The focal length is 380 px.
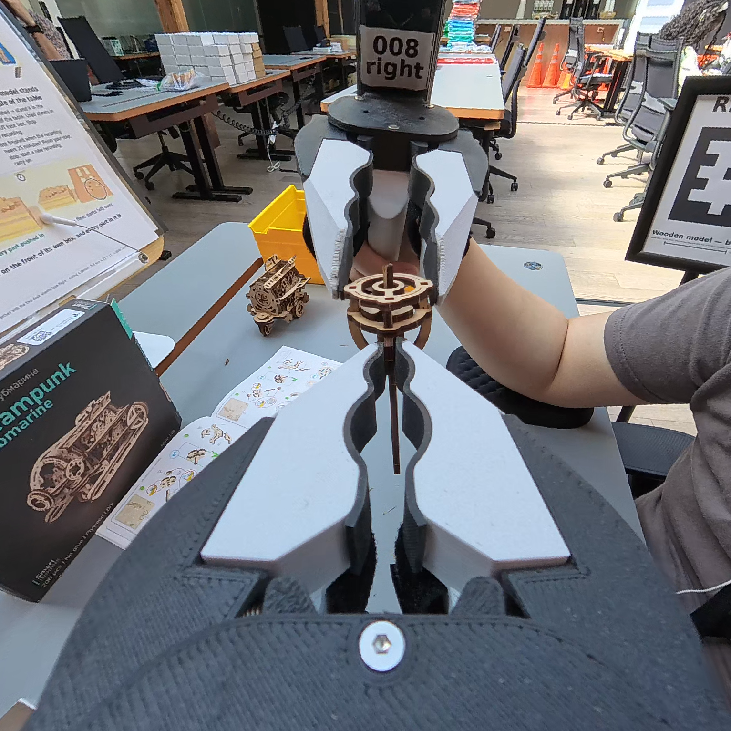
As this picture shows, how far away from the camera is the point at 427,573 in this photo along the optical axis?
31.9cm

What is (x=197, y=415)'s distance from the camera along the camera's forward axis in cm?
47.9

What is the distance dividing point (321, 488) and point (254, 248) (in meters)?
0.817

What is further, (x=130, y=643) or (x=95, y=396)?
(x=95, y=396)

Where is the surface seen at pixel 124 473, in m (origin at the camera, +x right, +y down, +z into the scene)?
(-0.234, 0.107, 0.394)

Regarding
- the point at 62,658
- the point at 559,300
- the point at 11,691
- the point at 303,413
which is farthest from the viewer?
the point at 559,300

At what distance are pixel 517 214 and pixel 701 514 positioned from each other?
9.825 feet

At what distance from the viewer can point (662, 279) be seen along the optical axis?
82.13 inches

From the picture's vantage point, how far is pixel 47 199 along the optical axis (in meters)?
0.421

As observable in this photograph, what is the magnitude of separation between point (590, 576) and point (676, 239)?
0.899m

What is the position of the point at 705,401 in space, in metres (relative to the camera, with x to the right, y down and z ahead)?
(0.290, 0.031, 0.303)

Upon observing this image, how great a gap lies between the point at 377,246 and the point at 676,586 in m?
0.383

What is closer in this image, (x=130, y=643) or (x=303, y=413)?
(x=130, y=643)

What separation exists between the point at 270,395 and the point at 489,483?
43.8cm

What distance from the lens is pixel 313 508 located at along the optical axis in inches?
2.87

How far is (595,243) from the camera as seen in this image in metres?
2.455

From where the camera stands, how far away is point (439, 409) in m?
0.096

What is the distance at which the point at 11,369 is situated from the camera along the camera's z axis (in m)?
0.288

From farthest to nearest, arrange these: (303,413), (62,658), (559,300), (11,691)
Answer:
1. (559,300)
2. (11,691)
3. (303,413)
4. (62,658)

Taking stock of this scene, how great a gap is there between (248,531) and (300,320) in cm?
56.8

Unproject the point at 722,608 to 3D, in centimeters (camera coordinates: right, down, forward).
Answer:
(26.0, 17.7, 25.3)

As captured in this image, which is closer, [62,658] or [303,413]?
[62,658]

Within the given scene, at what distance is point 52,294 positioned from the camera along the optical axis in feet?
1.330
